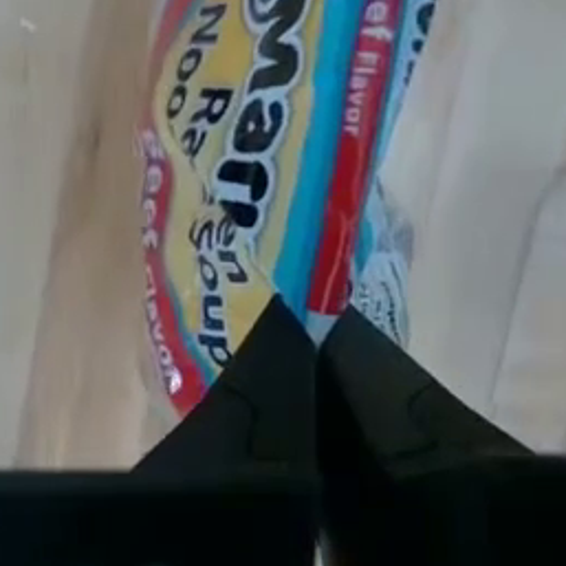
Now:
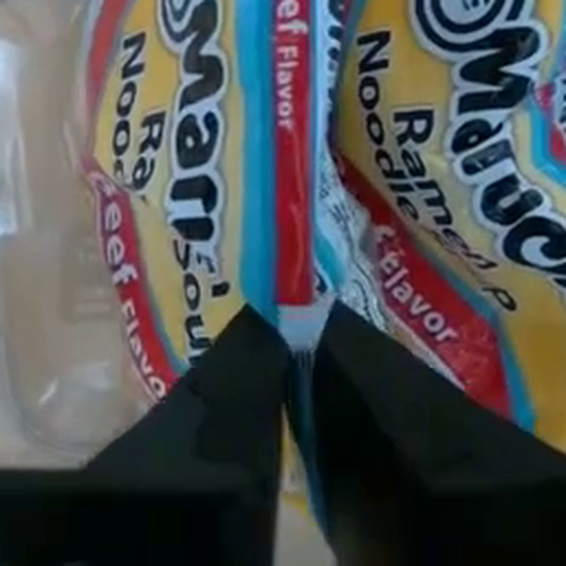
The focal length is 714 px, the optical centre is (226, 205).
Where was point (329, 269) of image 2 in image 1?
moved
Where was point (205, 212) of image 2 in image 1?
moved
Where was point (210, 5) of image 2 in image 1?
moved
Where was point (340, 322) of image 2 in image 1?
on the gripper
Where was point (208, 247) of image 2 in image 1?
moved
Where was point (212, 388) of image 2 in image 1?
on the gripper
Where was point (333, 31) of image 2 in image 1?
moved
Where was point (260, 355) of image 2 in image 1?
on the gripper
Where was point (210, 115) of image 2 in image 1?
moved
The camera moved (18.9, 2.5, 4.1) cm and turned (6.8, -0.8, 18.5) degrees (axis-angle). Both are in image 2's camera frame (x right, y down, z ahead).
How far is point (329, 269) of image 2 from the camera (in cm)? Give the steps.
Same point in image 1: it moved, so can't triangulate
Depth ≈ 10.1 cm
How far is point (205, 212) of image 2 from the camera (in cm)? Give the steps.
Same point in image 1: it moved, so can't triangulate
Depth ≈ 11.2 cm
